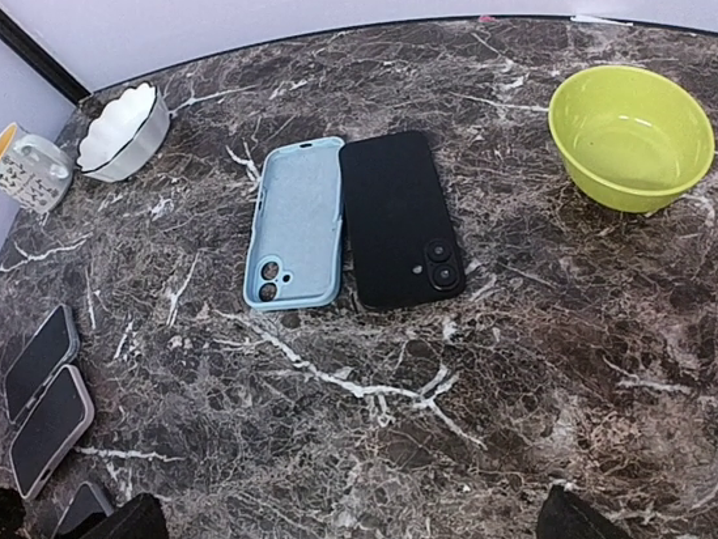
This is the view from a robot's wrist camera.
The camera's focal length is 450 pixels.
**From the camera's view, compared with the light blue soft phone case located at (293, 263), is the small lime-green bowl located at (633, 136) right or left?**
right

**Which side is the small lime-green bowl located at (633, 136) on compared to the slim black phone located at (60, 415) in the image, right or left?**
right

**which way vertically in the image should the gripper go to back away from the small lime-green bowl located at (633, 136), down or up?**
down

**Against the light blue soft phone case located at (293, 263), is the small lime-green bowl located at (633, 136) down or up in the picture?**
up

**The light blue soft phone case located at (293, 263) stays where it is. Does the slim black phone located at (60, 415) need to move up or down in the image to get there?**
up

